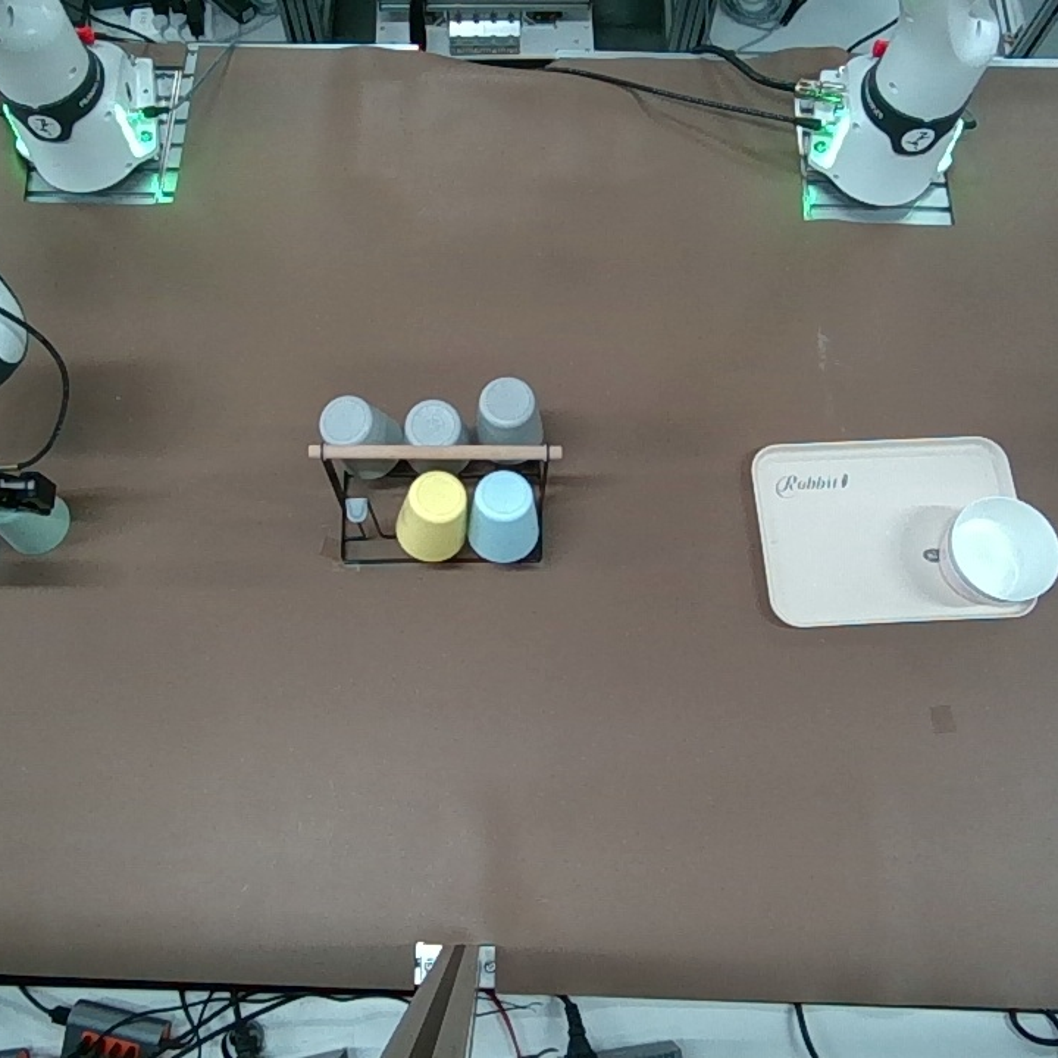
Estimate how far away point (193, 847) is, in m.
1.00
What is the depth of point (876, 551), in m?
1.11
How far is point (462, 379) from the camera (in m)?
1.18
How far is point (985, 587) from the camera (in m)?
1.06
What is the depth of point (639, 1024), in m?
0.95
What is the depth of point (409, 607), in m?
1.09
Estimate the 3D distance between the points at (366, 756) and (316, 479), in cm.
33.1
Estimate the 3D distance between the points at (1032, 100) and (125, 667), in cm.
140.1
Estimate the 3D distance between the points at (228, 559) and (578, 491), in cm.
41.6
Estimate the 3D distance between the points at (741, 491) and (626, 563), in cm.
16.5
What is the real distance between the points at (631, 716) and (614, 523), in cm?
22.4
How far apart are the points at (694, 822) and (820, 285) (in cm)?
68.3
